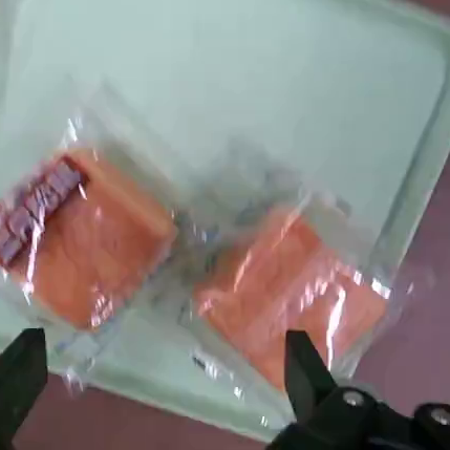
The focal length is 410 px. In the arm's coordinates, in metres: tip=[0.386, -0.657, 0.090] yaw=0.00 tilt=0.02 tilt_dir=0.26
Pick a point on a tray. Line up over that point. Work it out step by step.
Tray: pixel (223, 41)
Going straight down, the gripper lands at: (175, 271)
Offset right in the picture ≈ 0.028 m
Offset up in the picture ≈ 0.131 m
Picture right, in the arm's axes = (cos(yaw), sin(yaw)) = (cos(0.00), sin(0.00)) = (1.000, 0.000)
Picture up, in the arm's axes = (-sin(yaw), cos(yaw)) = (0.000, 1.000)
Move = offset right × picture right + offset up × picture up = 0.028 × (1.000, 0.000) + 0.131 × (0.000, 1.000) = (0.028, 0.131) m
Target = tip + move = (0.386, -0.657) + (0.028, 0.131) = (0.414, -0.526) m
Length of the move = √(0.028² + 0.131²) = 0.134 m
Lined up to begin with (within 0.02 m)? 0.134 ≥ 0.02, so no
